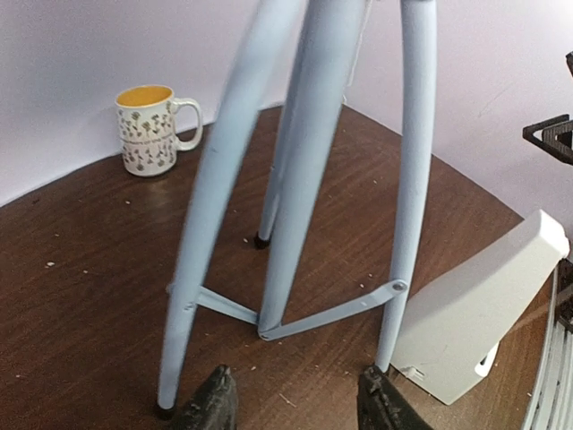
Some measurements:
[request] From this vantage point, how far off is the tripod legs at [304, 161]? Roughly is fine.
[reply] 0.14 m.
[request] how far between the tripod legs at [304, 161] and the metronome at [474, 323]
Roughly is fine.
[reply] That's roughly 0.19 m.
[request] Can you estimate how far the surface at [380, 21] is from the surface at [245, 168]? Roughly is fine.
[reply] Somewhere around 0.56 m.
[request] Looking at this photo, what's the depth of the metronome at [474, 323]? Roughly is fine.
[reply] Somewhere near 0.20 m.
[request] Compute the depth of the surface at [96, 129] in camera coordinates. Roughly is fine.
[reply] Maybe 0.42 m.
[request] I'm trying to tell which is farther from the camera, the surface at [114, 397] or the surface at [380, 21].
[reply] I'd go with the surface at [380, 21].
